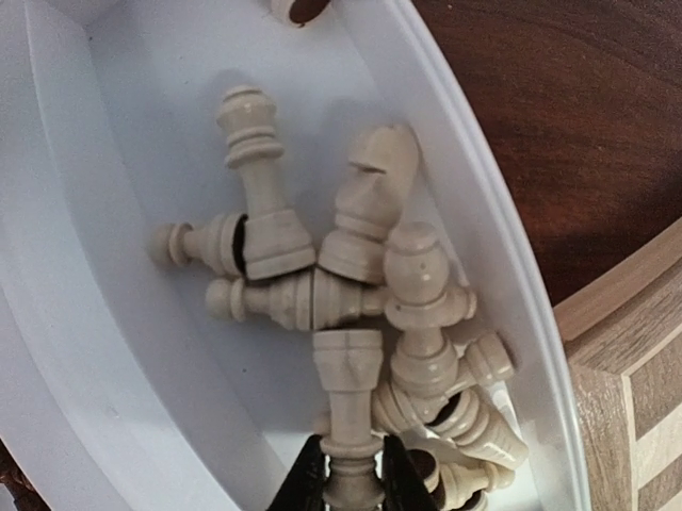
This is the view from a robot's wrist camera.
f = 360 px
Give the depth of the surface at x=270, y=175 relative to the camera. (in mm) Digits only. 82
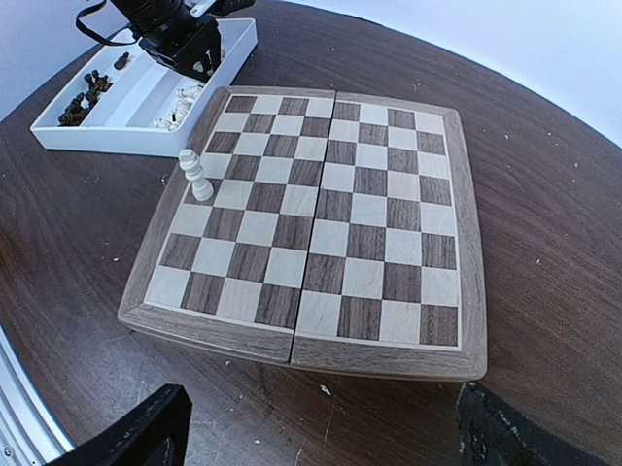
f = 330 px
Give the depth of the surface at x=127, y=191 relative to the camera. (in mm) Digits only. 315
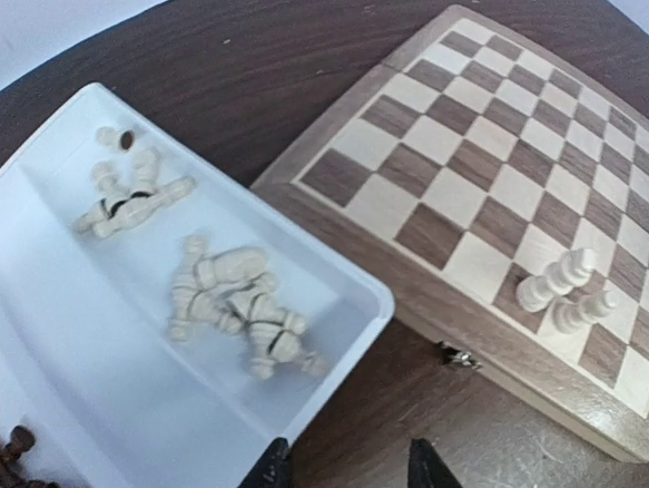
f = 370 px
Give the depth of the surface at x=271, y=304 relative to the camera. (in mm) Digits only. 186
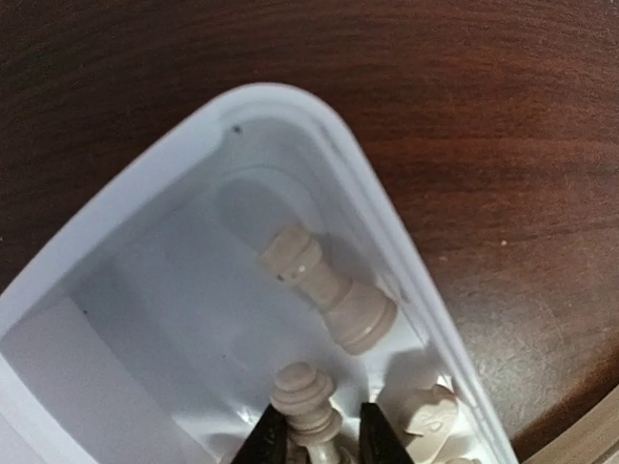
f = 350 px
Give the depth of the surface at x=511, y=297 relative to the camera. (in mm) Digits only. 94
